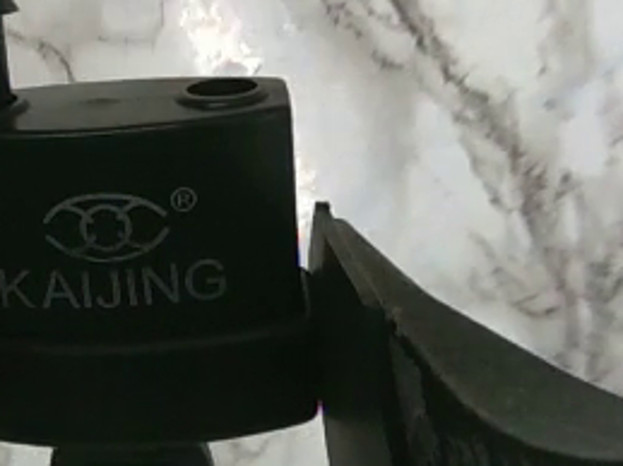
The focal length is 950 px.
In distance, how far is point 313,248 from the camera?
14.2cm

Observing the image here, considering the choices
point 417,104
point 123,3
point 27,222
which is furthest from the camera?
point 417,104

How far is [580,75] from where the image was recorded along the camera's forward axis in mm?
332

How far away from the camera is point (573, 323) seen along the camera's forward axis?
0.359 meters

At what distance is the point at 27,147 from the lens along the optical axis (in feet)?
0.385

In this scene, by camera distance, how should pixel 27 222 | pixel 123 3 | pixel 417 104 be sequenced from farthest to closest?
pixel 417 104
pixel 123 3
pixel 27 222

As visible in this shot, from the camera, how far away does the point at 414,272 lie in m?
0.339

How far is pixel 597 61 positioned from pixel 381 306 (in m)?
0.251

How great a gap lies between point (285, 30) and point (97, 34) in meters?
0.060

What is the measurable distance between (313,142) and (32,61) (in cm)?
9.6

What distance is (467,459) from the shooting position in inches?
2.89

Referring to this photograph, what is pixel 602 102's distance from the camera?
33.7cm

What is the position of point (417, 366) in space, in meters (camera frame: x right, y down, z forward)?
(0.009, 0.012, 0.092)

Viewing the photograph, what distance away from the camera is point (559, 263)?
0.351m

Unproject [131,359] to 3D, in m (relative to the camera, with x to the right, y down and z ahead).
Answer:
(-0.024, 0.017, 0.126)

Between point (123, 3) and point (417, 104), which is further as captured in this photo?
point (417, 104)

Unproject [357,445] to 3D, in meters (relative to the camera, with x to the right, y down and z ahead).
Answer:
(0.005, 0.024, 0.114)

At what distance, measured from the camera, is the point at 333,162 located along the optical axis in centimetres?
32.0

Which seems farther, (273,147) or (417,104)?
(417,104)

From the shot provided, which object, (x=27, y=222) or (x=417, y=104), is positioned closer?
(x=27, y=222)

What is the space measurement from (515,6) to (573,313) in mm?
113

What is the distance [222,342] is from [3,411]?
31 mm

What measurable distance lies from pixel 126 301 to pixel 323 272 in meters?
0.027
